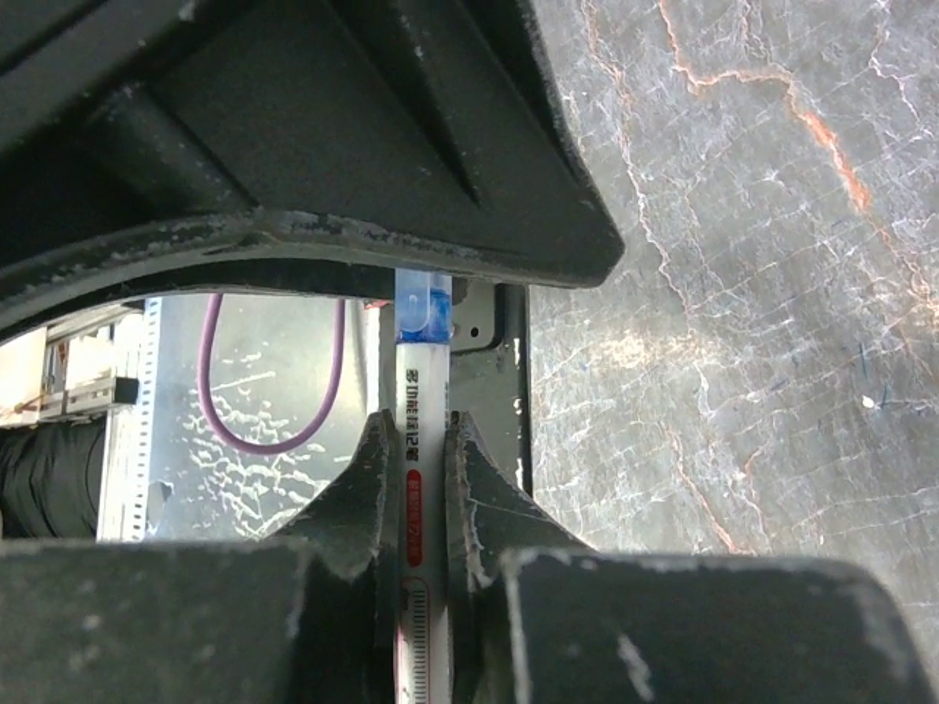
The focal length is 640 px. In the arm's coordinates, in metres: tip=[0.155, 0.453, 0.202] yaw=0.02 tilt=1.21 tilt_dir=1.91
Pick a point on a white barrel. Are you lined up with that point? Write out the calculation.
White barrel: pixel (417, 396)
Spot straight below the gripper: (697, 452)
Offset right in the image ~ 0.012 m (as if seen from straight overhead; perspective puts the point's pixel left of the landing spot)
Offset up in the image ~ 0.004 m
Image right, in the arm's axes = (cos(yaw), sin(yaw)) = (cos(0.02), sin(0.02)) = (1.000, 0.020)
Image up, in the arm's axes = (-sin(yaw), cos(yaw)) = (-0.020, 1.000)
Move = offset right * image right + offset up * image up = 0.012 * (1.000, 0.020) + 0.004 * (-0.020, 1.000) = (0.012, 0.004) m
New position = tip + move = (0.155, 0.453) + (0.012, 0.004) = (0.167, 0.457) m
Distance to move = sqrt(0.012**2 + 0.004**2) = 0.013 m
Lined up (within 0.02 m)? 0.013 < 0.02, so yes
